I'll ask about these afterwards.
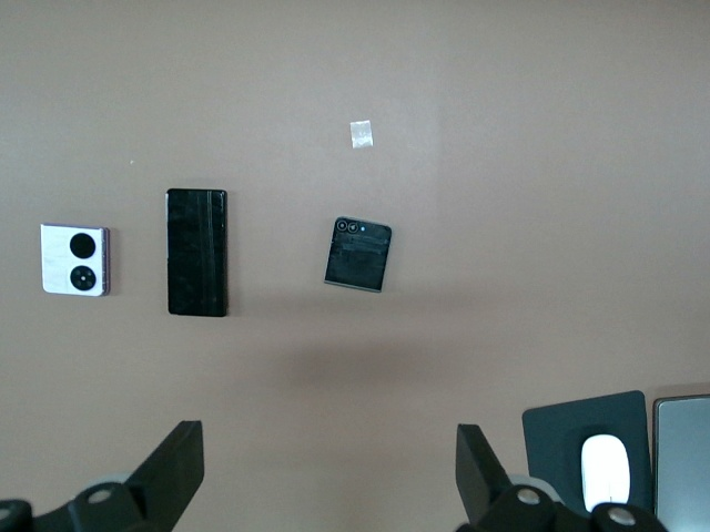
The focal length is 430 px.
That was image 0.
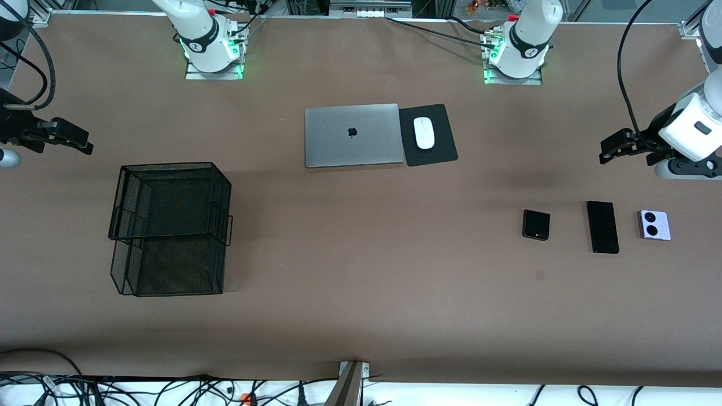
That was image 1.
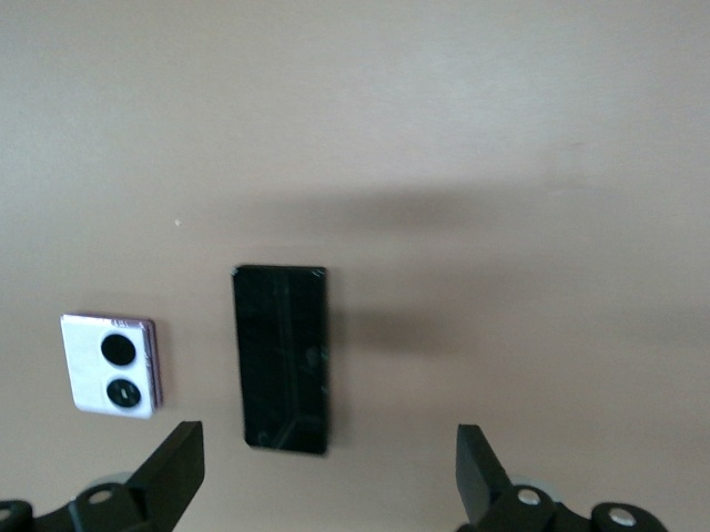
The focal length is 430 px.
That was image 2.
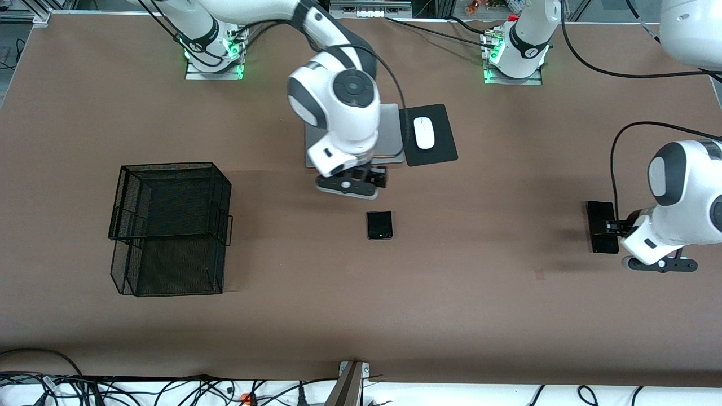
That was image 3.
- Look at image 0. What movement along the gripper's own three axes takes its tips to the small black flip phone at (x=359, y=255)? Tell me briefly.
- 1.1 cm to the right, 4.9 cm up and 36.7 cm forward.
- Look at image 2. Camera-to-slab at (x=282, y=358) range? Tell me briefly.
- Close to 33.1 cm.
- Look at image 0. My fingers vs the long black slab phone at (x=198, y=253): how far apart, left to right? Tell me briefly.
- Should be 18.6 cm to the left.
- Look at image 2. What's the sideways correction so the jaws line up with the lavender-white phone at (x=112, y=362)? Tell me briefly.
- For the lavender-white phone at (x=112, y=362): 19.3 cm to the left.
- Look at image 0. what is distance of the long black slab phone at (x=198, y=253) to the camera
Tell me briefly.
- Depth: 52.2 cm.
